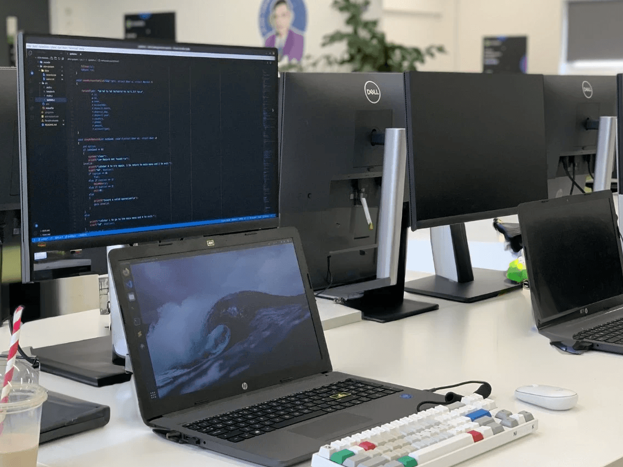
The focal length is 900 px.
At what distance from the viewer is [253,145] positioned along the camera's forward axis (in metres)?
1.55

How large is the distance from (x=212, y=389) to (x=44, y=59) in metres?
0.52

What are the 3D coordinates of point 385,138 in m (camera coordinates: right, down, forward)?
(0.15, -0.20, 1.84)

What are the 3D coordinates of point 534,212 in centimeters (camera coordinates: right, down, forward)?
(41, -4, 166)

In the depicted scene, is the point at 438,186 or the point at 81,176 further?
the point at 438,186

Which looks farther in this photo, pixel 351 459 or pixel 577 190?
pixel 577 190

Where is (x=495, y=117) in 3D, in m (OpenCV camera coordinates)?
(0.41, -0.26, 1.97)

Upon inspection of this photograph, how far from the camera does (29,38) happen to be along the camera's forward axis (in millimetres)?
1254

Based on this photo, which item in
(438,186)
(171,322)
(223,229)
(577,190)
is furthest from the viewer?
(577,190)

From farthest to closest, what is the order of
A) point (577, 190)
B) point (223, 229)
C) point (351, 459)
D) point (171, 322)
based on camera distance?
point (577, 190), point (223, 229), point (171, 322), point (351, 459)

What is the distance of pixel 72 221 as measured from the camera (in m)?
1.33

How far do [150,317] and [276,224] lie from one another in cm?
43

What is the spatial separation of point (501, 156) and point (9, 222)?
3.41ft

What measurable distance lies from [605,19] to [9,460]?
8945 mm

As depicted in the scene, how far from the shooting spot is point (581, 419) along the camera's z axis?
1.23 metres

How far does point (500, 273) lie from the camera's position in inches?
89.2

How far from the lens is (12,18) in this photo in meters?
8.57

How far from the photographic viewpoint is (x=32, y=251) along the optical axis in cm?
129

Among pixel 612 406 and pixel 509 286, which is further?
pixel 509 286

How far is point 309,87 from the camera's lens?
182 centimetres

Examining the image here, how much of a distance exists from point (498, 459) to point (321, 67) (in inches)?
259

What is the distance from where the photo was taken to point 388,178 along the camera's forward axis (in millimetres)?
1843

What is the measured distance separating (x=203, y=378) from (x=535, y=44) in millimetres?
8835
